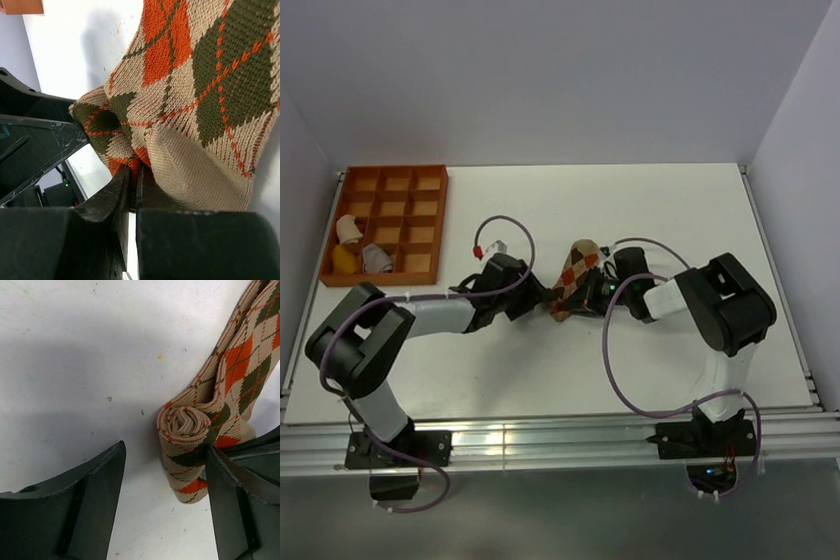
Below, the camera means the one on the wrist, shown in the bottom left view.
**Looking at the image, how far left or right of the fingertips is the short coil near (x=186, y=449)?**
1.4 cm to the right

